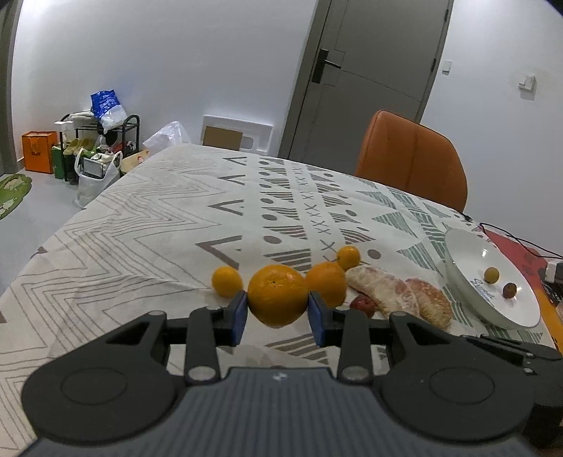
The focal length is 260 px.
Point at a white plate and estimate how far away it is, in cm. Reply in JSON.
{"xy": [470, 256], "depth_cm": 34.3}
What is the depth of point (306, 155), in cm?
168.9
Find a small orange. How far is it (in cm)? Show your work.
Pixel: (225, 280)
Endpoints: (215, 290), (237, 272)
Size in pixels = sqrt((237 - 215)**2 + (290 - 272)**2) = 28 px
Actual size ~ 2.3 cm
Depth = focal length * actual size / size in pixels = 260 * 2.3 / 28 = 21.4 cm
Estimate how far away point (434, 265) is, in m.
0.315
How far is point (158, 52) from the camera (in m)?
1.248
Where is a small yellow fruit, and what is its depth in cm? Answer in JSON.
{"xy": [491, 275], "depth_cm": 30.2}
